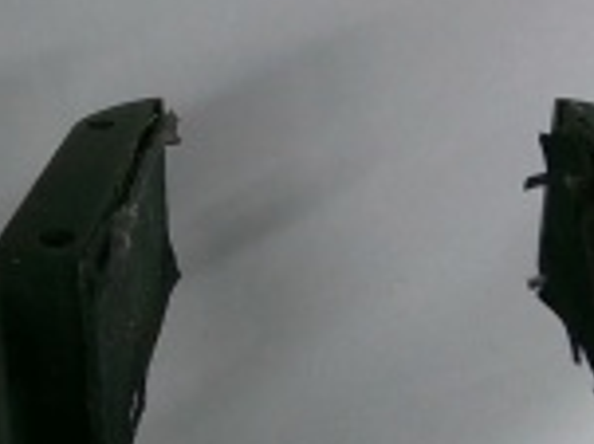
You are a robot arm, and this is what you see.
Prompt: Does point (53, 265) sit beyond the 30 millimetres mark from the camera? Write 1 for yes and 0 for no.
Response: 1

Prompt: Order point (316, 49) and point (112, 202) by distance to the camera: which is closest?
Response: The closer one is point (112, 202).

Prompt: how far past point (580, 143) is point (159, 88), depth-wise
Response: Point (159, 88) is 51 millimetres farther back.

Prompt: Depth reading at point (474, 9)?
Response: 161 millimetres from the camera.

